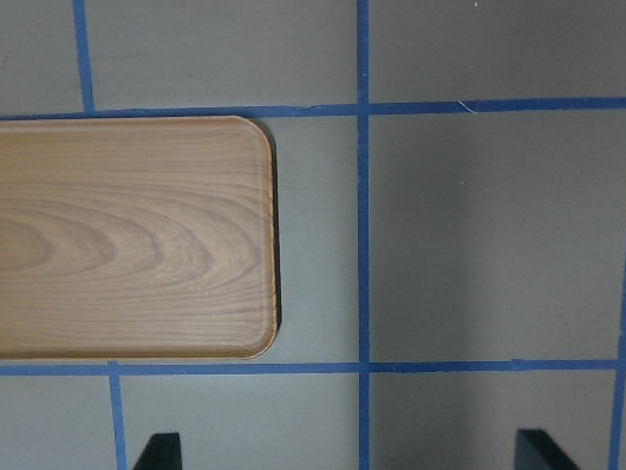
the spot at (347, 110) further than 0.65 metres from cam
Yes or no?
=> no
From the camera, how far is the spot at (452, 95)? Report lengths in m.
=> roughly 0.48 metres
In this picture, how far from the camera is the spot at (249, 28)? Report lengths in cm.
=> roughly 47 centimetres
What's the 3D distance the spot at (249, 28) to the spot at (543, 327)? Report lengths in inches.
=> roughly 15 inches
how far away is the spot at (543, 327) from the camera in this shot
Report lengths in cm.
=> roughly 51 centimetres
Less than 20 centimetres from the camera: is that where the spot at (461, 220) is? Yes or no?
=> no
